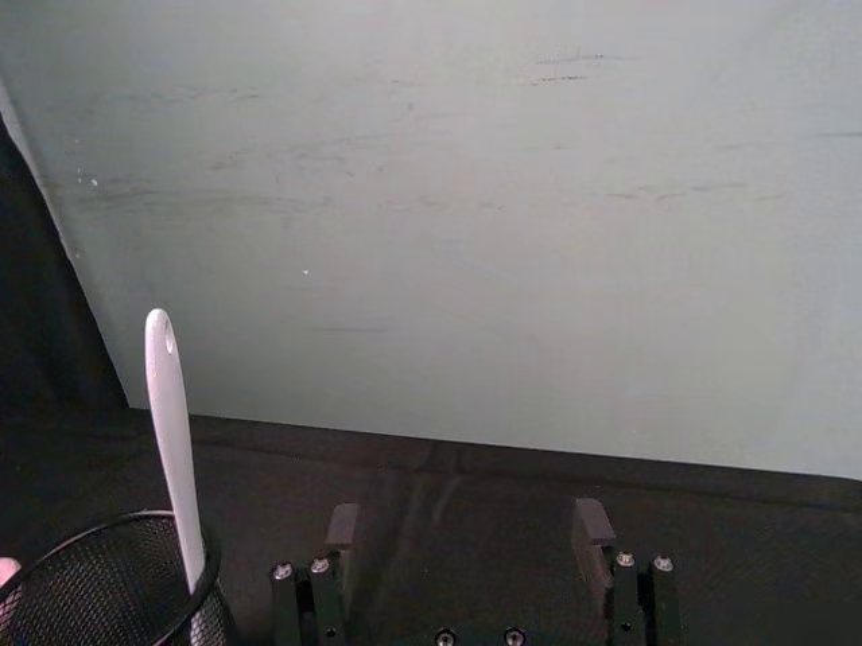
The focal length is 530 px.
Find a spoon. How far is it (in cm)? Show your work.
Location: (175, 444)
Edges: (159, 453), (192, 448)
Apparent size = √((192 − 159)² + (453 − 448)²) = 33 px
Physical size ≈ 1.2 cm
Distance from the camera = focal length × physical size ÷ apparent size = 530 × 1.2 ÷ 33 = 19.3 cm
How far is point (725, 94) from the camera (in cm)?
55.1
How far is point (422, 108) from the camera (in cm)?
63.3
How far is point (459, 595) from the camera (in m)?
0.315
